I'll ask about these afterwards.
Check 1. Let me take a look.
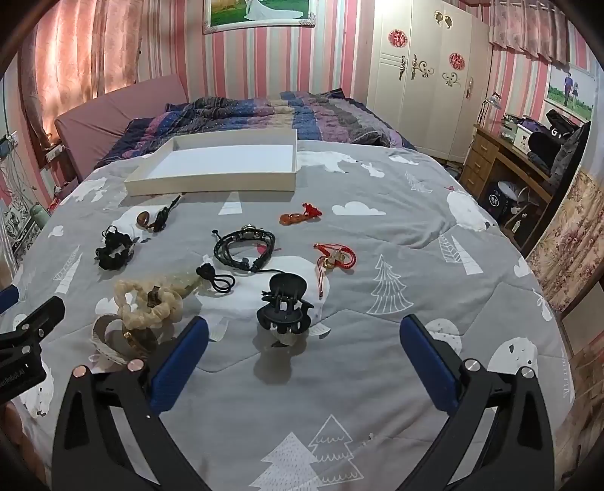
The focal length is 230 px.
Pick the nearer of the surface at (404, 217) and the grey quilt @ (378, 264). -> grey quilt @ (378, 264)
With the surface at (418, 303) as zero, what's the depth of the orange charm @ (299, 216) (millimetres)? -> 86
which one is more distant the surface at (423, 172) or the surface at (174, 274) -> surface at (423, 172)
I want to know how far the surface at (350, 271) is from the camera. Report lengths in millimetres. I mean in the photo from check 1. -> 256
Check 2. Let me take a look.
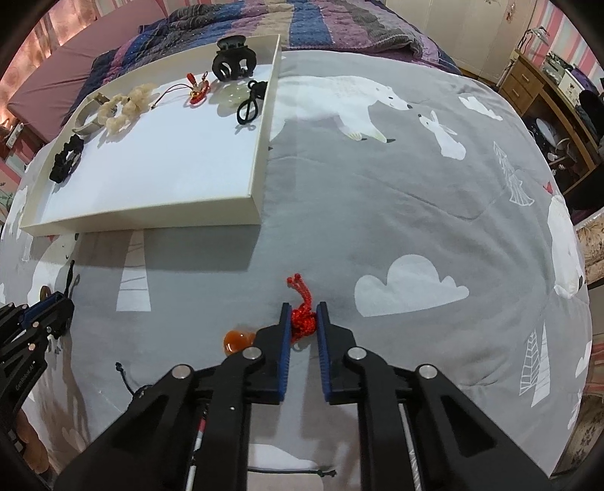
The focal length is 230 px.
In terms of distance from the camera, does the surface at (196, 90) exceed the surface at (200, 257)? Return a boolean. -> true
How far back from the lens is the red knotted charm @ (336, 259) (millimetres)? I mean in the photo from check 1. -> 265
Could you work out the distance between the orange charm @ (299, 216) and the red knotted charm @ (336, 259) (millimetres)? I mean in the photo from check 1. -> 85
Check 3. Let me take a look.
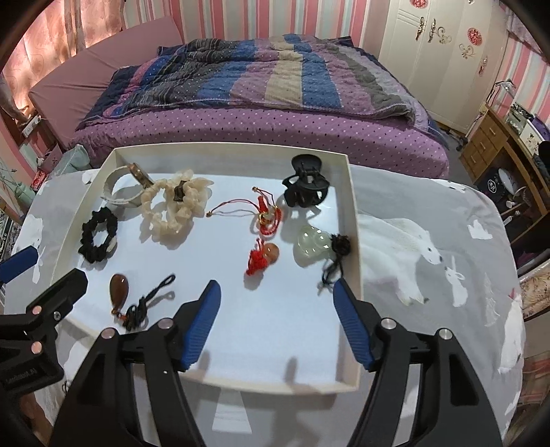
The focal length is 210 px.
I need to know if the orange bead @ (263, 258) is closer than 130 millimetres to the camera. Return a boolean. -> false
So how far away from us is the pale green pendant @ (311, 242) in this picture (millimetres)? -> 200
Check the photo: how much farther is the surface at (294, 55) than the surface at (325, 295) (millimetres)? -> 889
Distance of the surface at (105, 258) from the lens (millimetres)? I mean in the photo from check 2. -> 136
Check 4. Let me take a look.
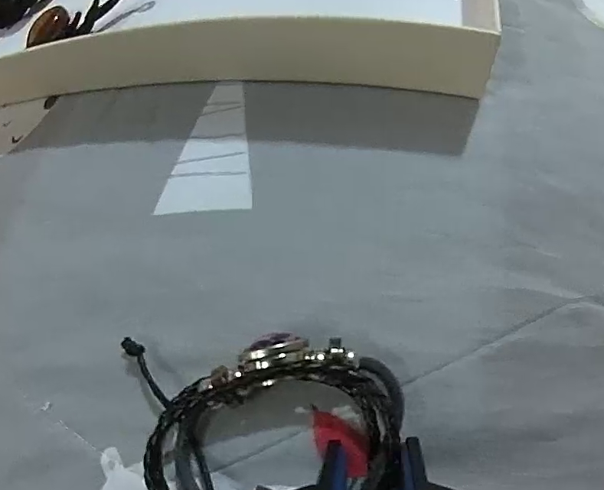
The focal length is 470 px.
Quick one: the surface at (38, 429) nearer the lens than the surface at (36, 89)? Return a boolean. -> true
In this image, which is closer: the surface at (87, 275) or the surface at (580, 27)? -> surface at (87, 275)
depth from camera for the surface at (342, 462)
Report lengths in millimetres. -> 103
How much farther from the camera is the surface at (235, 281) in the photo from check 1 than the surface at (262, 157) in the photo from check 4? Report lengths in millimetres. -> 65
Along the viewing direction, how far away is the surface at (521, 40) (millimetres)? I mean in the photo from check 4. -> 181
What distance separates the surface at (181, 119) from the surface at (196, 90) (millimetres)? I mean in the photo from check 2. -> 38
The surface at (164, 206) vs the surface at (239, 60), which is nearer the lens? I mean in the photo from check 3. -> surface at (164, 206)
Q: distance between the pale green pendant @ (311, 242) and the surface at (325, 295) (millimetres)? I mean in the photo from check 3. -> 52
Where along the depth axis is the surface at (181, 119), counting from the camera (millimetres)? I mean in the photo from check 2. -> 178
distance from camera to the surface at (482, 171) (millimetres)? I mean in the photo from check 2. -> 155
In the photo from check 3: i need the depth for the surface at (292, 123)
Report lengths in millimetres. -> 763
